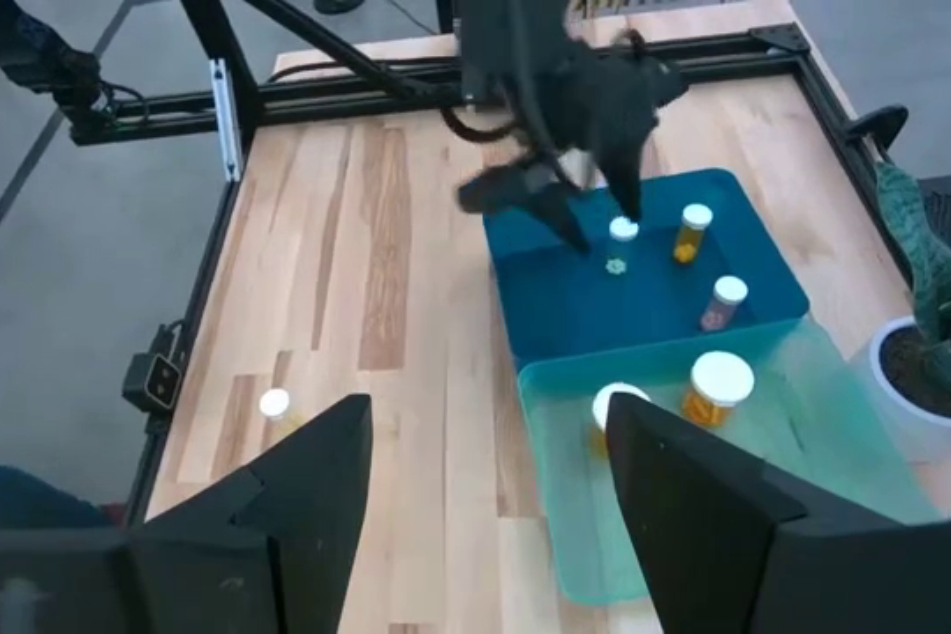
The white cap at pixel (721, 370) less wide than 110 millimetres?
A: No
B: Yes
B
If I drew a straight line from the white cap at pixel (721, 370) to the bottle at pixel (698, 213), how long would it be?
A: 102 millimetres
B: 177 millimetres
B
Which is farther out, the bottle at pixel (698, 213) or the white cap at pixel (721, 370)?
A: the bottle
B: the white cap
A
